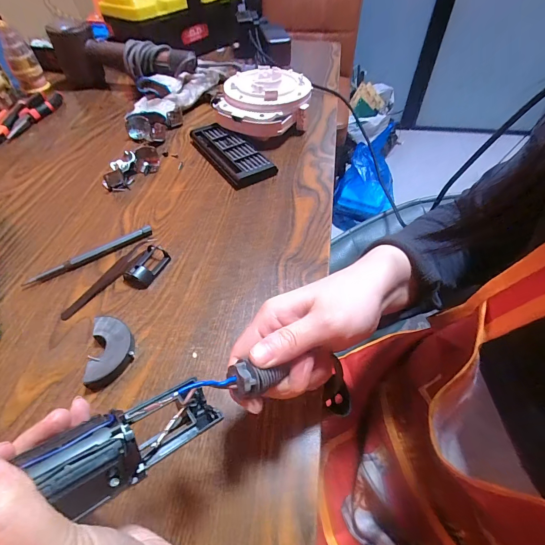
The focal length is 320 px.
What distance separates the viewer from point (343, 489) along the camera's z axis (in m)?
0.377

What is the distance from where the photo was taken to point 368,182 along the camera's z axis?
4.242 ft

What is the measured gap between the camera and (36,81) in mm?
608

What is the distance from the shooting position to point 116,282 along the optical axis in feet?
1.099

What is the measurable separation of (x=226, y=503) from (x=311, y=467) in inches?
2.42

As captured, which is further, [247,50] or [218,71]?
[247,50]

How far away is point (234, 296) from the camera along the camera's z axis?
0.323 meters

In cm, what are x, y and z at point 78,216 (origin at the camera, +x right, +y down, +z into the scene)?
(-24.3, -7.0, 40.1)

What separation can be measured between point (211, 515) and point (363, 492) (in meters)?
0.232

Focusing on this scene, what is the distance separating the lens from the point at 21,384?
0.866 ft

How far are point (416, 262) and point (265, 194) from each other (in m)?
0.236

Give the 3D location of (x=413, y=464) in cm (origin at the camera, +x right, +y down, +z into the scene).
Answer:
(14.1, 19.3, 32.2)

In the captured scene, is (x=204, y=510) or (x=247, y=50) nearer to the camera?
(x=204, y=510)

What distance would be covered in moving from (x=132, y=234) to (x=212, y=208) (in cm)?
10.1

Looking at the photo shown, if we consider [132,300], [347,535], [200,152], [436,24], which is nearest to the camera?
[132,300]

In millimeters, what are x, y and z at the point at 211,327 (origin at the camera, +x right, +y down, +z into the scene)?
(-57, 52, 301)

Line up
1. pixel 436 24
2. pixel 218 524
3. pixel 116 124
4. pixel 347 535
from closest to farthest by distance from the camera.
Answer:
pixel 218 524 → pixel 347 535 → pixel 116 124 → pixel 436 24

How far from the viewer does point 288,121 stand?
0.495 meters

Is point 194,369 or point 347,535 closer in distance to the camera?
point 194,369

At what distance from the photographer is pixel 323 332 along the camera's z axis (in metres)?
0.187

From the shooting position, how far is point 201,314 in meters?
0.309

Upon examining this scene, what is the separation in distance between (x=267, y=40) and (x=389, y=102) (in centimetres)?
119.1

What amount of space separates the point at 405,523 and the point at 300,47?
921 mm
